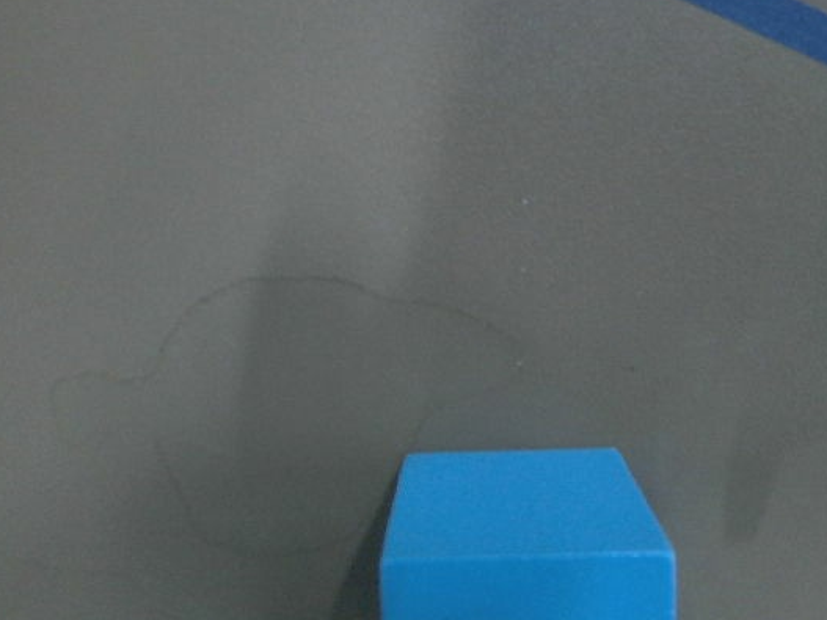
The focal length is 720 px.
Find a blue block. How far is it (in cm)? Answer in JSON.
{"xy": [509, 542], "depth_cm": 12.9}
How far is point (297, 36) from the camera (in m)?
0.164
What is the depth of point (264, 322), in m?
0.171
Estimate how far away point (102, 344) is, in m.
0.170
